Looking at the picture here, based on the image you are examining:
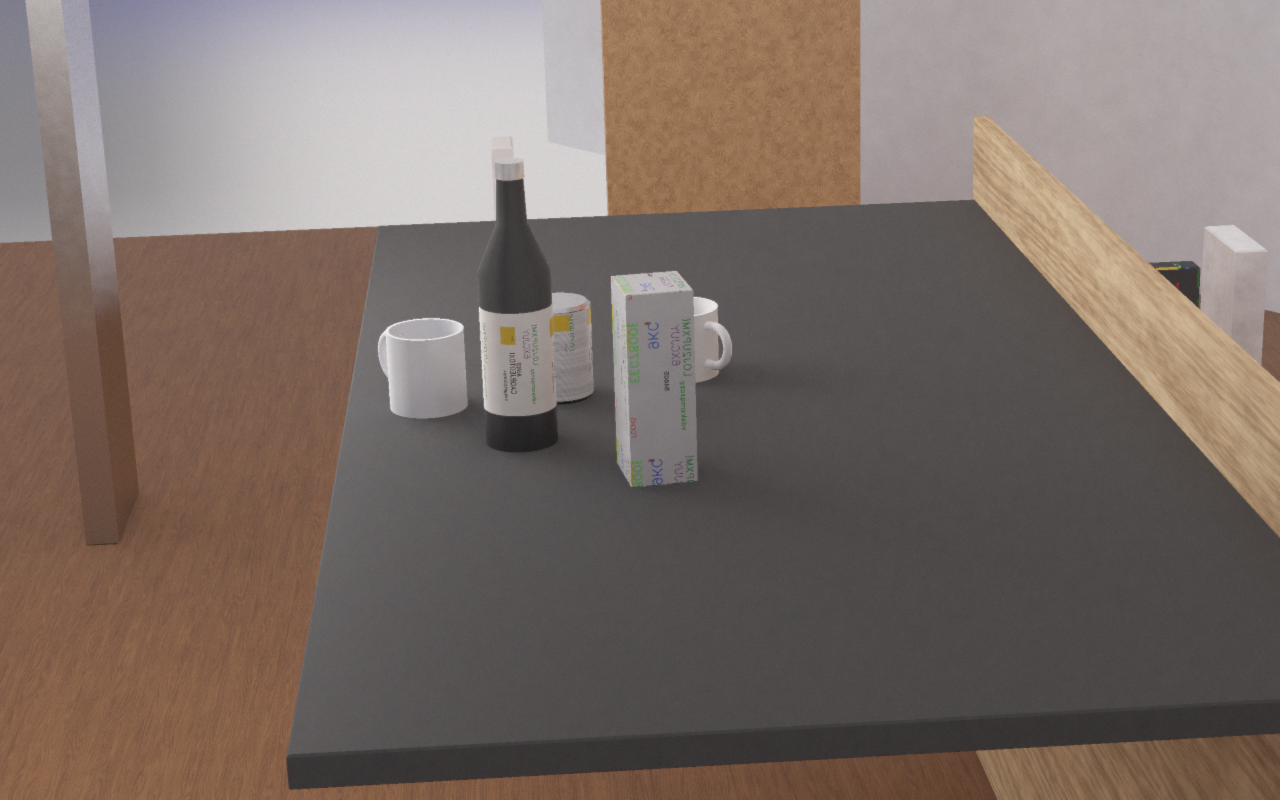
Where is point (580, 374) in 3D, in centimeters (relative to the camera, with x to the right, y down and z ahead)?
(-6.6, -2.8, 254.1)

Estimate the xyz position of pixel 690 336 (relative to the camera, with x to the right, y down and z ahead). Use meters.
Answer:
(0.049, -0.062, 2.252)

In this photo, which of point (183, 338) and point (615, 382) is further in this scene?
point (183, 338)

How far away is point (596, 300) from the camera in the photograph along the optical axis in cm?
294.8

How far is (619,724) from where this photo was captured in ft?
5.863

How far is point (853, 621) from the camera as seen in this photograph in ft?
6.435

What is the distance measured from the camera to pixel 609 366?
2.676 meters

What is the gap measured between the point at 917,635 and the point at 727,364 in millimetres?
788

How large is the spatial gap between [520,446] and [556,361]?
162 millimetres

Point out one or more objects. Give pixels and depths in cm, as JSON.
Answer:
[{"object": "bottle", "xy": [516, 325], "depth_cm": 235.5}]

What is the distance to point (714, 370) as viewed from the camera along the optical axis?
2.624 metres

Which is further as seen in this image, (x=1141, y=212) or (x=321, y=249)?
(x=321, y=249)

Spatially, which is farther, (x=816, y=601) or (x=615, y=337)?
(x=615, y=337)

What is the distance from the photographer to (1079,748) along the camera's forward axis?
292.5 cm

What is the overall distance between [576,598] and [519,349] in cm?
41.2

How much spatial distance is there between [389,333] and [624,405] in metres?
0.368

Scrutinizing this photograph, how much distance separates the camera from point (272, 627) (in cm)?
414.8

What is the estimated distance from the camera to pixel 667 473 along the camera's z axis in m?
2.291
